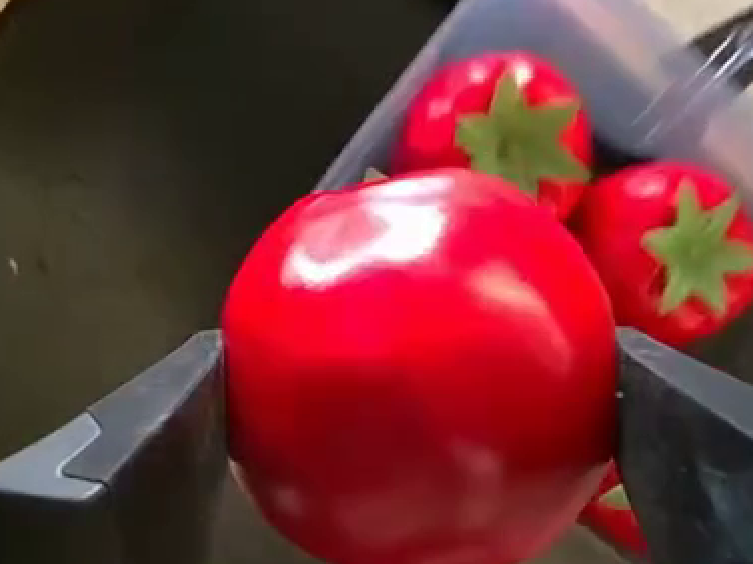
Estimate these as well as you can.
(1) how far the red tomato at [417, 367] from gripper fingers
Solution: 0.023 m.
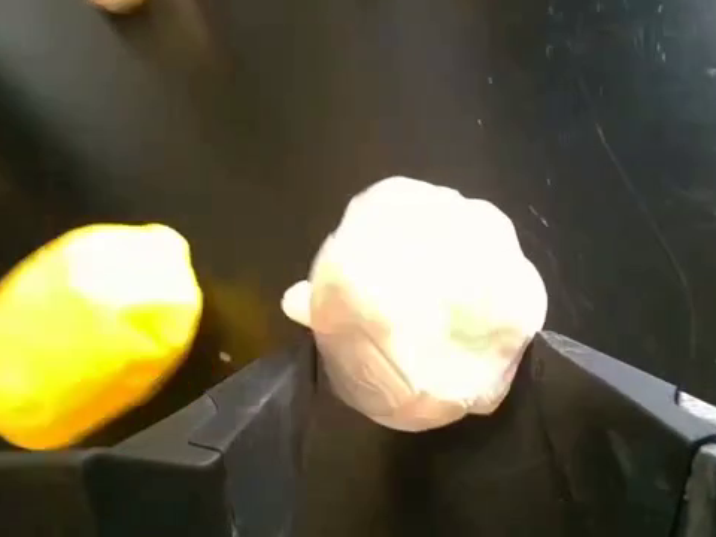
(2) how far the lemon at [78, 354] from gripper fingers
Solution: 0.097 m.
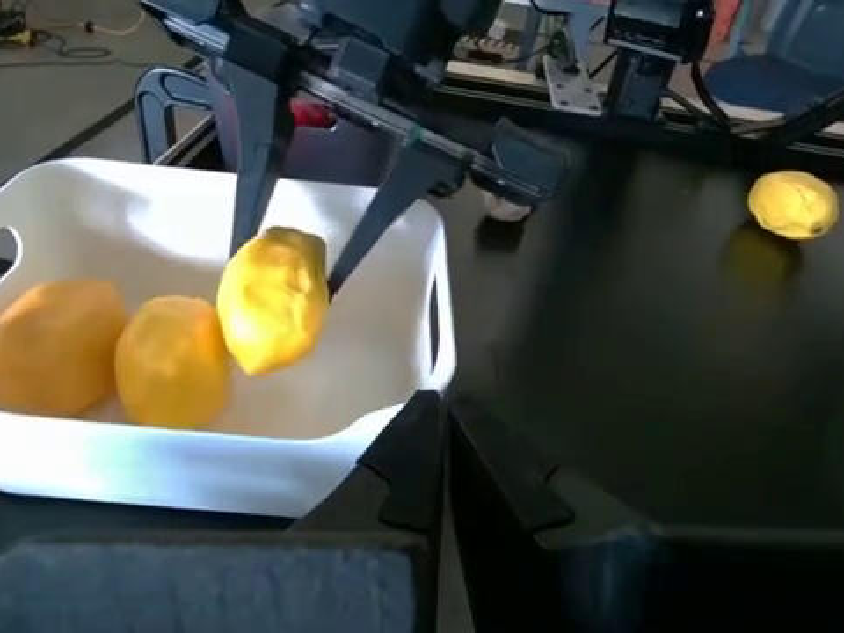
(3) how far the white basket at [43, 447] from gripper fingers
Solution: 0.162 m.
